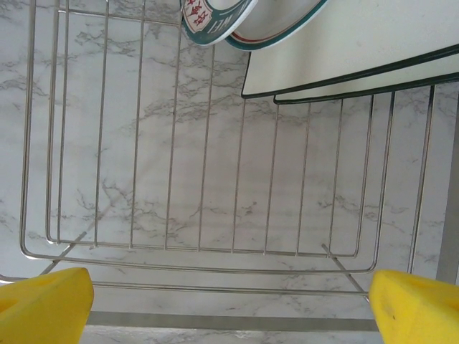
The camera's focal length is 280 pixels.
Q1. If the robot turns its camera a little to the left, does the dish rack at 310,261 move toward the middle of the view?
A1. No.

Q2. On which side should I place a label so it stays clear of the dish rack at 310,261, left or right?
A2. Left.

